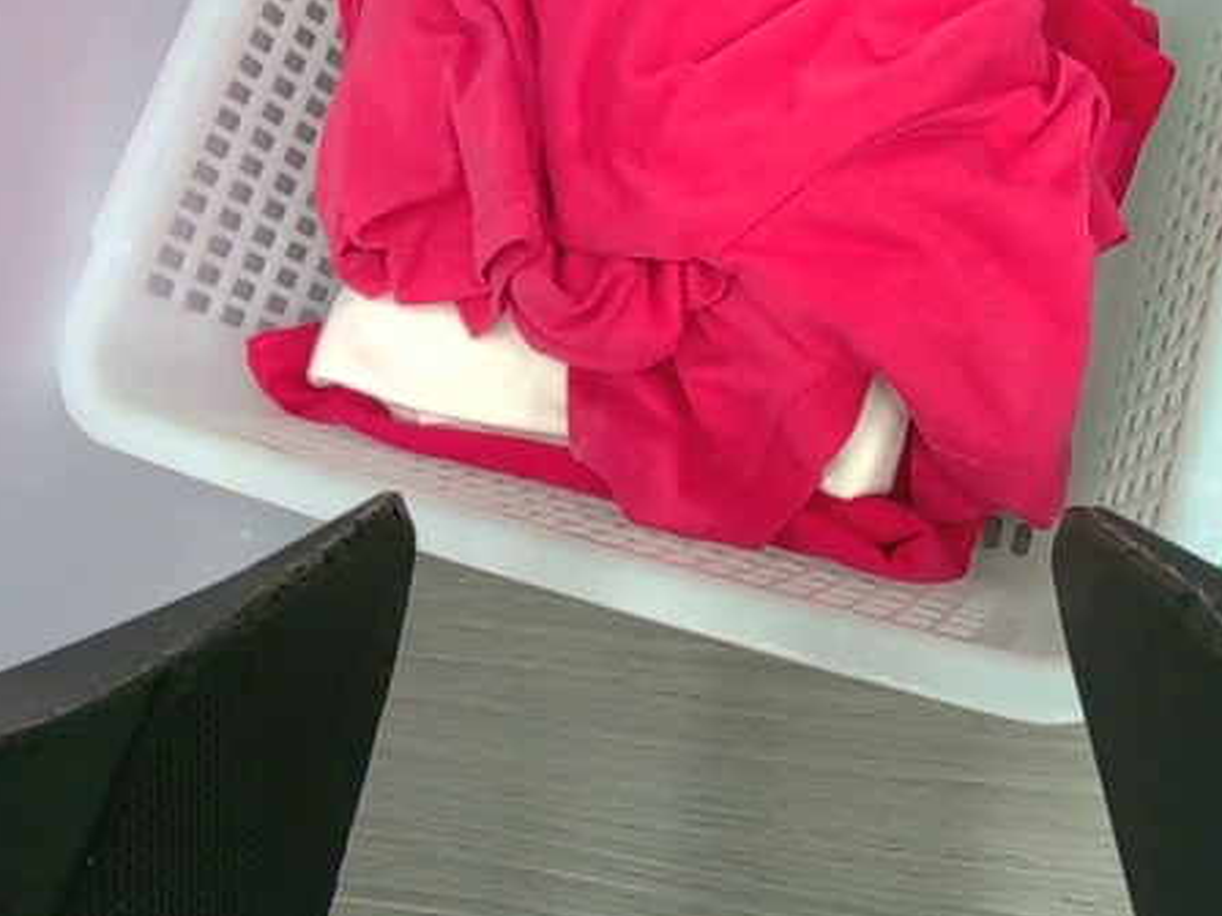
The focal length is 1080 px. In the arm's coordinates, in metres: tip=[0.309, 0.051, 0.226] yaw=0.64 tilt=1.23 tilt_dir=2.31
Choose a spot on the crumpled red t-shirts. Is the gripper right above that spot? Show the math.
Crumpled red t-shirts: pixel (712, 170)
Spot straight below the gripper: (874, 622)
Offset right in the image ≈ -0.037 m
Offset up in the image ≈ 0.119 m
Image right, in the arm's axes = (cos(yaw), sin(yaw)) = (cos(0.64), sin(0.64)) = (0.802, 0.597)
Image up, in the arm's axes = (-sin(yaw), cos(yaw)) = (-0.597, 0.802)
Move = offset right × image right + offset up × image up = -0.037 × (0.802, 0.597) + 0.119 × (-0.597, 0.802) = (-0.101, 0.073) m
Goal = tip + move = (0.309, 0.051) + (-0.101, 0.073) = (0.208, 0.124) m
Length of the move = √((-0.101)² + 0.073²) = 0.125 m
Lined up (within 0.02 m)? 0.125 ≥ 0.02, so no
